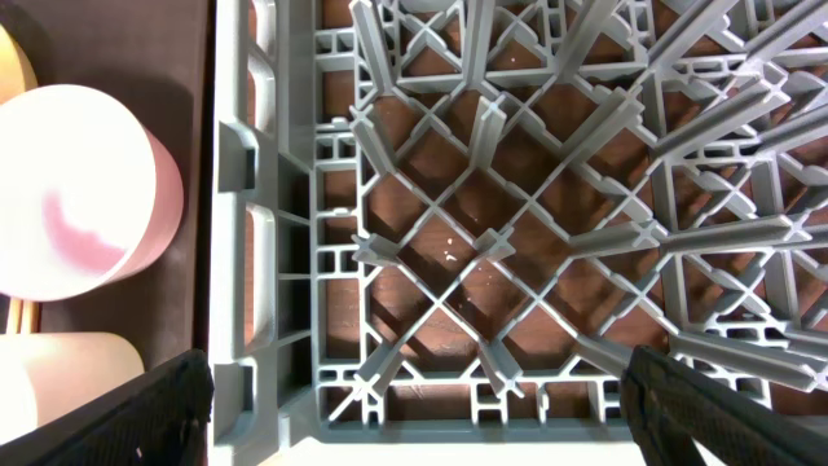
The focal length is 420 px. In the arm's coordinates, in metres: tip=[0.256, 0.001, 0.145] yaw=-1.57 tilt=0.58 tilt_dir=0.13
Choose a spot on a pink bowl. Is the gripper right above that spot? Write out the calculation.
Pink bowl: at (91, 183)
Going straight down, the gripper lands at: (432, 328)
Error right in the picture ≈ -0.224 m
Error up in the picture ≈ 0.091 m
Picture right, in the arm's axes = (cos(yaw), sin(yaw)) = (cos(-1.57), sin(-1.57)) = (0.001, -1.000)
Picture up, in the arm's axes = (-sin(yaw), cos(yaw)) = (1.000, 0.001)
Move = error right × picture right + error up × picture up = -0.224 × (0.001, -1.000) + 0.091 × (1.000, 0.001) = (0.091, 0.224) m
New position = tip + move = (0.256, 0.001) + (0.091, 0.224) = (0.347, 0.225) m
Length of the move = √(0.091² + 0.224²) = 0.242 m
Lined up (within 0.02 m)? 0.242 ≥ 0.02, so no
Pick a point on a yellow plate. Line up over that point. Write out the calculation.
Yellow plate: at (21, 79)
Going straight down, the gripper lands at: (432, 328)
Error right in the picture ≈ -0.267 m
Error up in the picture ≈ 0.157 m
Picture right, in the arm's axes = (cos(yaw), sin(yaw)) = (cos(-1.57), sin(-1.57)) = (0.001, -1.000)
Picture up, in the arm's axes = (-sin(yaw), cos(yaw)) = (1.000, 0.001)
Move = error right × picture right + error up × picture up = -0.267 × (0.001, -1.000) + 0.157 × (1.000, 0.001) = (0.157, 0.267) m
New position = tip + move = (0.256, 0.001) + (0.157, 0.267) = (0.413, 0.268) m
Length of the move = √(0.157² + 0.267²) = 0.310 m
Lined up before the move (within 0.02 m)? 0.310 ≥ 0.02, so no
